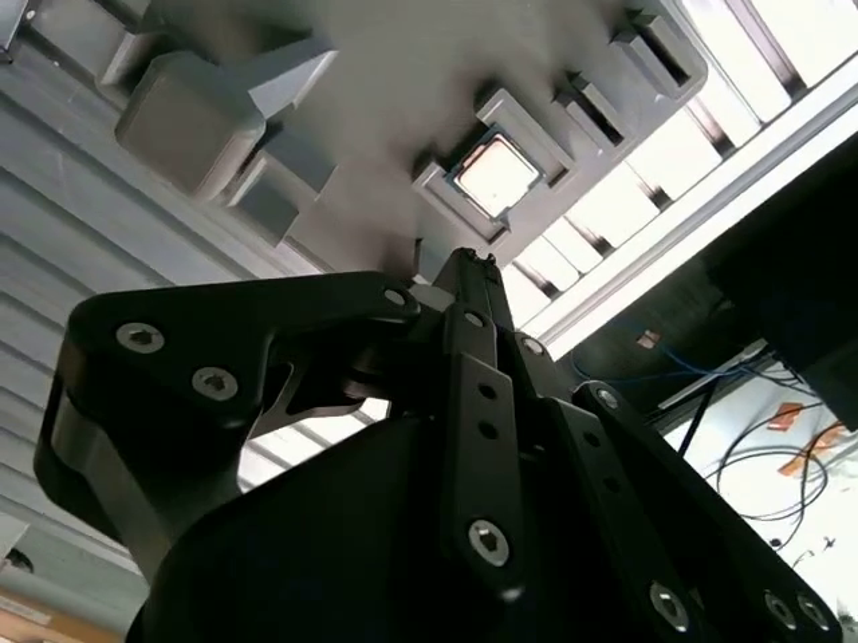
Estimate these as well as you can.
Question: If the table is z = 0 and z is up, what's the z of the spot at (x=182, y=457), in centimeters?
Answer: 22.7 cm

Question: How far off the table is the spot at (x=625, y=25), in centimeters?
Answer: 0.0 cm

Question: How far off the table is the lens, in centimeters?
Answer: 27.7 cm

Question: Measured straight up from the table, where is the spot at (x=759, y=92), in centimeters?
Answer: 0.0 cm

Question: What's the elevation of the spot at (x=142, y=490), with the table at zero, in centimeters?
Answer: 23.3 cm

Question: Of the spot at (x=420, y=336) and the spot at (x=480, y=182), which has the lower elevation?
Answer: the spot at (x=480, y=182)

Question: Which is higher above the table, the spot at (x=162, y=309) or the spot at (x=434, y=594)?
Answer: the spot at (x=434, y=594)

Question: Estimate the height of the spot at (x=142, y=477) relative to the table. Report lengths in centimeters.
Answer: 23.1 cm

